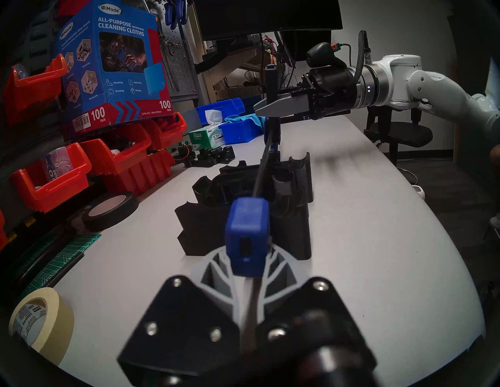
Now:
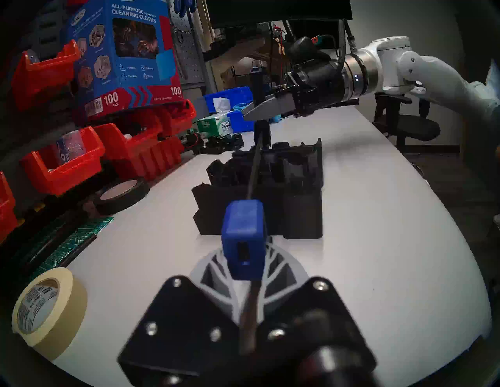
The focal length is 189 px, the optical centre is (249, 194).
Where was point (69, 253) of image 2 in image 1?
[57, 272]
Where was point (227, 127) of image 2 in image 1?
[219, 139]
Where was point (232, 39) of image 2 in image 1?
[224, 51]
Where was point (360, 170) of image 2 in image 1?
[351, 183]
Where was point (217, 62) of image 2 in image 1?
[209, 74]
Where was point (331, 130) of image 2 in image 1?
[322, 141]
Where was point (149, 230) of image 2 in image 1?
[134, 249]
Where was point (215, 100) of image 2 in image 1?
[206, 112]
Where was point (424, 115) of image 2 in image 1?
[416, 121]
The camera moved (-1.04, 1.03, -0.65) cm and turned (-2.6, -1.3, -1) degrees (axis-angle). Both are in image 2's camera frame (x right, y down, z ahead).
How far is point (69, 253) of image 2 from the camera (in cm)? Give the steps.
In image 1: (57, 272)
Lens distortion: too large to triangulate
Estimated depth ≈ 22.6 cm
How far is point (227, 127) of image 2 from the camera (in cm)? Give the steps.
In image 1: (219, 139)
Lens distortion: small
Without the rotation = (219, 139) rotated by (2.6, 1.3, 1) degrees = (224, 129)
Disparity in x = 224 - 227 = -3 px, too small to triangulate
Estimated depth ≈ 70.7 cm
